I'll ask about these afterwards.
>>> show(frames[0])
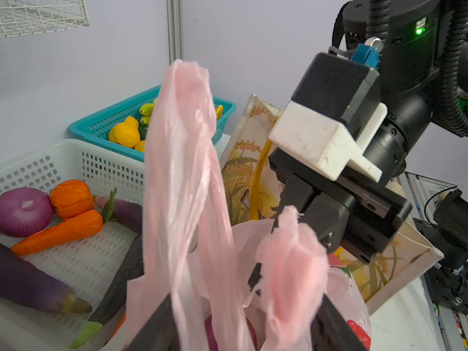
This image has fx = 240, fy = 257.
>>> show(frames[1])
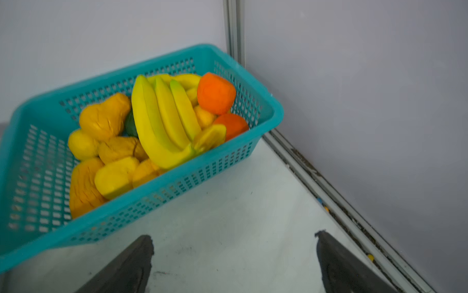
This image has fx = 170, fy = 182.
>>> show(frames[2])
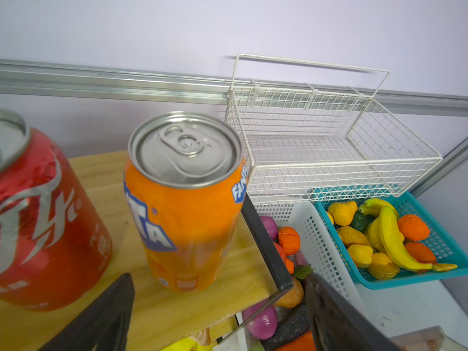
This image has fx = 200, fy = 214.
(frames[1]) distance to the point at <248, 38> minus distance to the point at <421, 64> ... 19.0 cm.
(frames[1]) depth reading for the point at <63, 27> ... 25.0 cm.
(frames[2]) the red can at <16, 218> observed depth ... 7.5 cm.
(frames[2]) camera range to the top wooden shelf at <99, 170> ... 21.6 cm.
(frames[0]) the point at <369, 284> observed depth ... 30.9 cm.
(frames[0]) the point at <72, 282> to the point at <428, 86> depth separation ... 19.7 cm.
